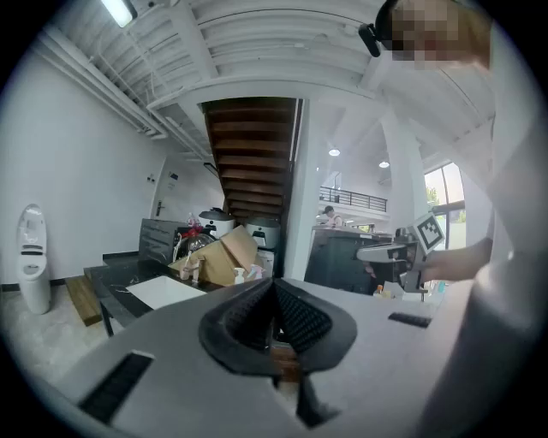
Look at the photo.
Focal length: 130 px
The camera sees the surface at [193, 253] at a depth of 77 cm.
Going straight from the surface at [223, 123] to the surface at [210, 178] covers 296 cm.
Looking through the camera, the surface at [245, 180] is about 255 cm away.
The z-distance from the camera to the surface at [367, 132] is 131 cm.
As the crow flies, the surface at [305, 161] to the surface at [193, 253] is 119 cm.
